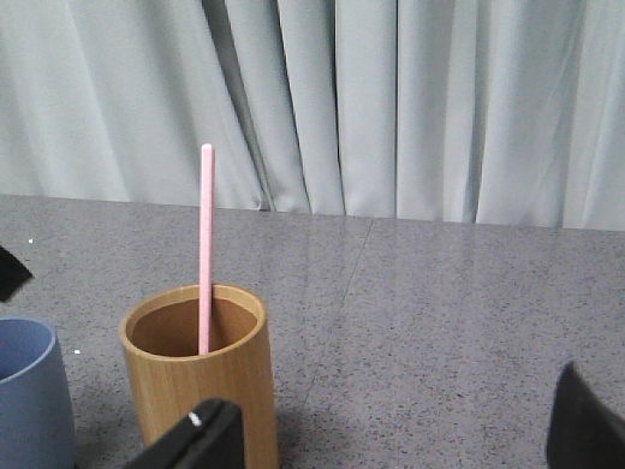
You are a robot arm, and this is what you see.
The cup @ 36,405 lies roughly 31.8 centimeters from the fingertips.
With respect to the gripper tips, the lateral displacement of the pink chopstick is 11.4 centimeters left.
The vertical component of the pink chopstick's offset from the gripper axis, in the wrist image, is 1.3 centimeters up.
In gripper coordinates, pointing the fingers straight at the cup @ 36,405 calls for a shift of 20.8 centimeters left and 12.6 centimeters down.
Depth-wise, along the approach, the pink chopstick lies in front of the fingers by 27.8 centimeters.
